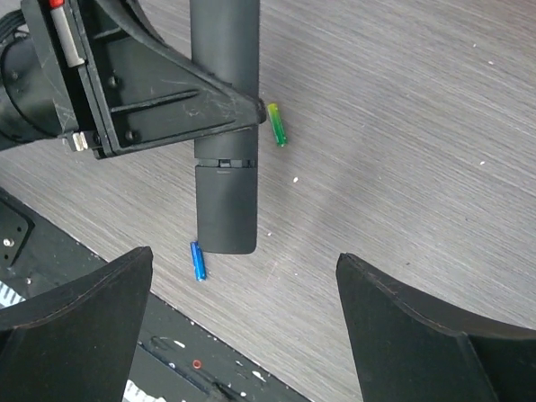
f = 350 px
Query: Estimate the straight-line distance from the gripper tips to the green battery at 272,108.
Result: About 9.4 inches straight-line.
